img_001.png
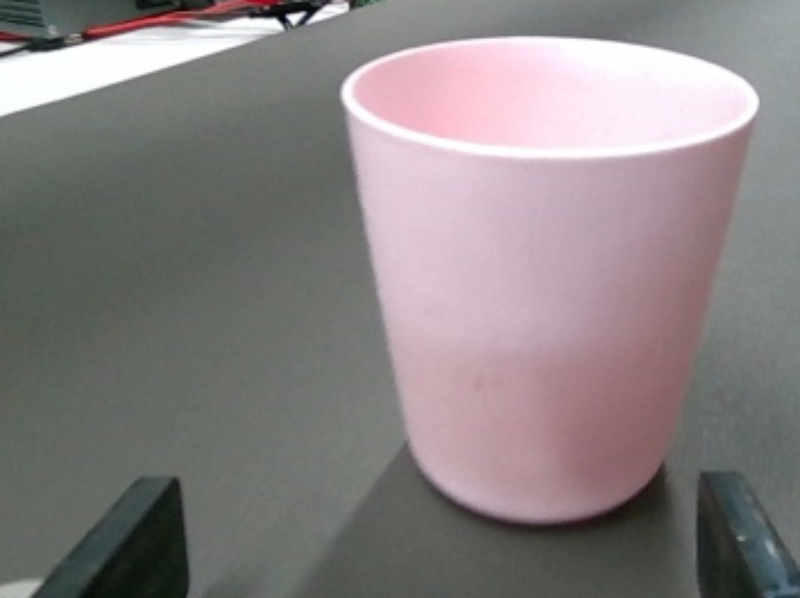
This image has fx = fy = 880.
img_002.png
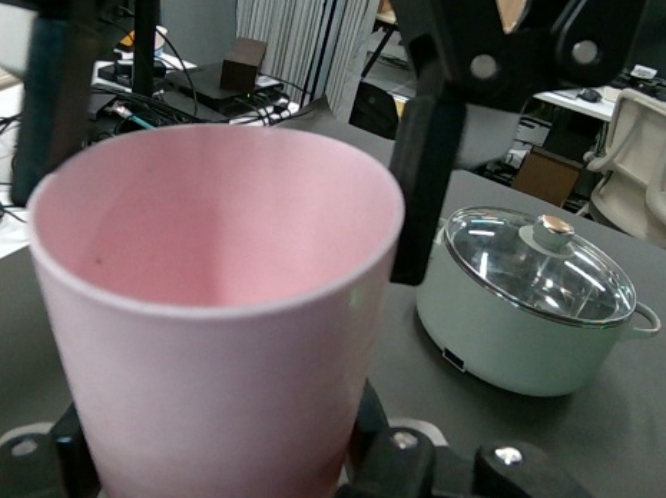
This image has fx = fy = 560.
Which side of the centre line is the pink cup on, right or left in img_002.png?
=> Left.
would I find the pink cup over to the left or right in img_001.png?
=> Right.
